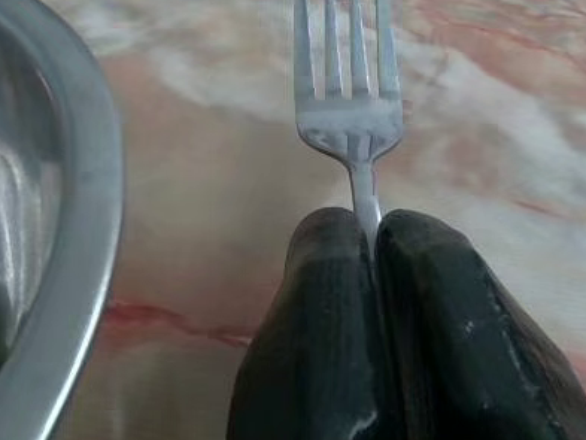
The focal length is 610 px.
Q: Work out whether the spot at pixel (245, 61) or the spot at pixel (173, 145) is the more distant one.
A: The spot at pixel (245, 61)
Q: Work out whether the spot at pixel (506, 61) or the spot at pixel (106, 260) is the more distant one.
A: The spot at pixel (506, 61)
Q: Work out whether the spot at pixel (99, 258) or the spot at pixel (413, 61) is the more distant one.
A: The spot at pixel (413, 61)
Q: What distance separates the spot at pixel (501, 349) from the camera?
A: 6.2 cm
